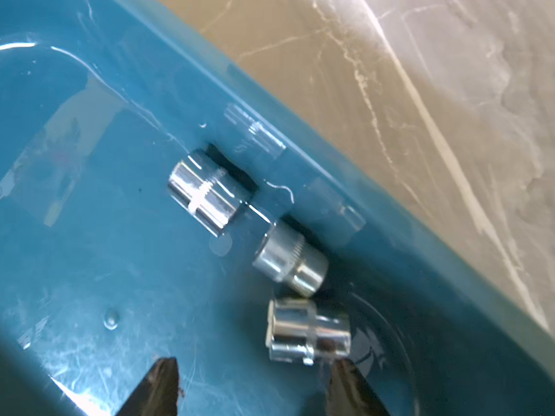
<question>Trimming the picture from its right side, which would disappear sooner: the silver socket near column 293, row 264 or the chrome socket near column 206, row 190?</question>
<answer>the silver socket</answer>
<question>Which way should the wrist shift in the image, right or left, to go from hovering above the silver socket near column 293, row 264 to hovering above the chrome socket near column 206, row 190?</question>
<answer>left</answer>
